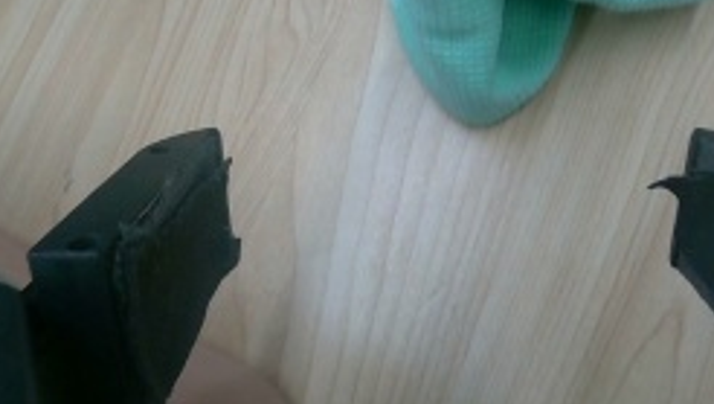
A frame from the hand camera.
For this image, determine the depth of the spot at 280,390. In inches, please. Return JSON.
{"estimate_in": 8.1}

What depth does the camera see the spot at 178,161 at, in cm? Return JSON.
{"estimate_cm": 9.3}

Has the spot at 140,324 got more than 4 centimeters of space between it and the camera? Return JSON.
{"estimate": true}

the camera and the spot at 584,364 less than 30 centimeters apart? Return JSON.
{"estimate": true}

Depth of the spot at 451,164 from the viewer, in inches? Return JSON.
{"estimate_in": 7.8}

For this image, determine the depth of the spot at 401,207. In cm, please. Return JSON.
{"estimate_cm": 20.1}

